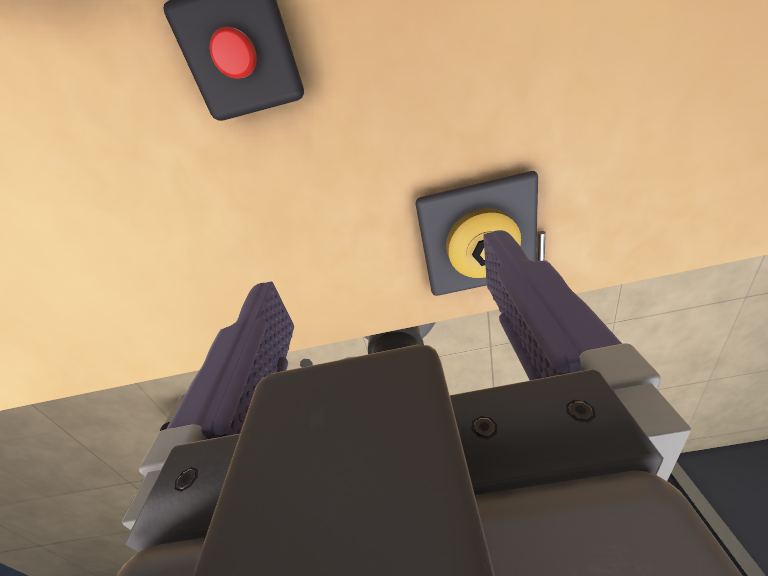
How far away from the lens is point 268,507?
40mm

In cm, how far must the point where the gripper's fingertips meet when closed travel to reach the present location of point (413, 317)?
35.3

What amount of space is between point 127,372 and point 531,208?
0.637m

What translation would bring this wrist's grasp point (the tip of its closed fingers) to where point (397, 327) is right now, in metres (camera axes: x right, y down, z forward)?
(0.021, 0.062, 0.357)

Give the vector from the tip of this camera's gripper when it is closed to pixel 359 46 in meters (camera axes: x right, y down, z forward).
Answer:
(-0.022, -0.226, 0.165)

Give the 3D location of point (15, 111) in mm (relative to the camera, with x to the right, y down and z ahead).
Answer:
(-367, -176, 340)

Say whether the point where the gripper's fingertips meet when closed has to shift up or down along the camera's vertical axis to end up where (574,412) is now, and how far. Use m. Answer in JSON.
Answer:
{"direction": "down", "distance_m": 0.025}

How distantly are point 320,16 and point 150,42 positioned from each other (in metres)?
0.159

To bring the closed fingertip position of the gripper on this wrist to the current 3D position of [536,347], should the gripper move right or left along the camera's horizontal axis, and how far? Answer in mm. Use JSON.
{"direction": "right", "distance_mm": 49}

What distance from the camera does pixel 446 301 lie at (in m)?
0.492

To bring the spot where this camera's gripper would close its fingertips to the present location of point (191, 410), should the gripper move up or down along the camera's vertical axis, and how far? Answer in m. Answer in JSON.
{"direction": "down", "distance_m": 0.038}

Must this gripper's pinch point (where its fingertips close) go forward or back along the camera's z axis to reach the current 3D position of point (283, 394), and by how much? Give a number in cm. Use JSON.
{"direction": "back", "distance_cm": 10.5}

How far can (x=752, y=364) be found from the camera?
1.875m

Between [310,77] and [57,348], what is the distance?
0.537 metres

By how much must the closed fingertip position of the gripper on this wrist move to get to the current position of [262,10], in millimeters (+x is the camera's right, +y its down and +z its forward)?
(-99, -225, 122)

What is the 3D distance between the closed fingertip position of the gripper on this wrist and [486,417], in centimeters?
9.8

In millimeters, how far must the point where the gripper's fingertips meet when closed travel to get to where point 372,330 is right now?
364

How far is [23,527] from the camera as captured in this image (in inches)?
98.70

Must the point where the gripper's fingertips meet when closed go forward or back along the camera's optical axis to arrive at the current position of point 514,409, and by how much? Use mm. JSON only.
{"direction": "back", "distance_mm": 92}

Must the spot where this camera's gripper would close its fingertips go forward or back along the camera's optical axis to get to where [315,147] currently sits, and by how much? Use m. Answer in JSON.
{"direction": "forward", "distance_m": 0.213}
